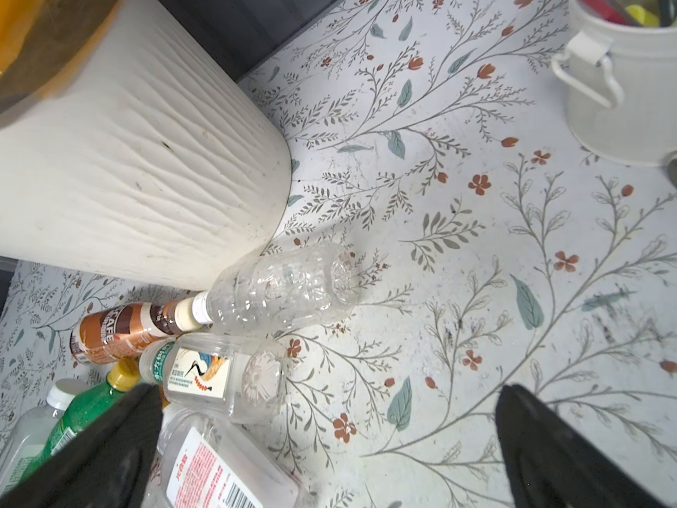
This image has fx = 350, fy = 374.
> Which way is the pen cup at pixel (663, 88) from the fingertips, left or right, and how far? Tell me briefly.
Should be 16.5cm to the right.
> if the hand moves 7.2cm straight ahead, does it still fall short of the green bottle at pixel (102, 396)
Yes.
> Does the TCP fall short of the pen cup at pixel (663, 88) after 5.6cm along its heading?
Yes.
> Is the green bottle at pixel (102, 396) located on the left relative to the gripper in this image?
Yes.
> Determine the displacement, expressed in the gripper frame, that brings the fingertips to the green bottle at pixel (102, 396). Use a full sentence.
The gripper should go 23.5cm to the left, 24.4cm down and 18.1cm forward.
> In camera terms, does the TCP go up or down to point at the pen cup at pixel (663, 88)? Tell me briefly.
Go up.
